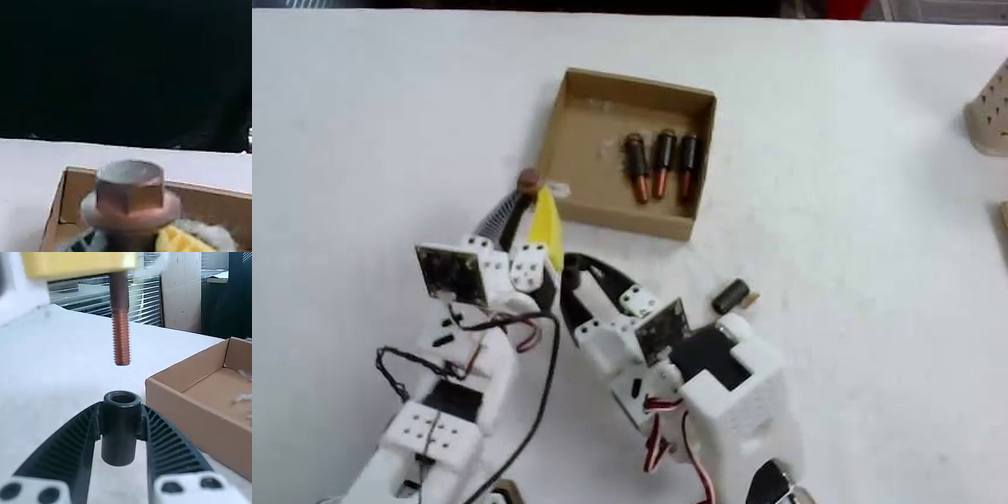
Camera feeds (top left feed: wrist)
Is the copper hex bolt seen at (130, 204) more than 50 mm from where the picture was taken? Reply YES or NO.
YES
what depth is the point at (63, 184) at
About 352 mm
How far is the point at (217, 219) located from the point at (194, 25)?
About 311 mm
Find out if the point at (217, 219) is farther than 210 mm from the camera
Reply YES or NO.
YES
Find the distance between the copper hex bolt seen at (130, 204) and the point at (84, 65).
About 534 mm
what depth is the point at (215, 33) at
About 626 mm
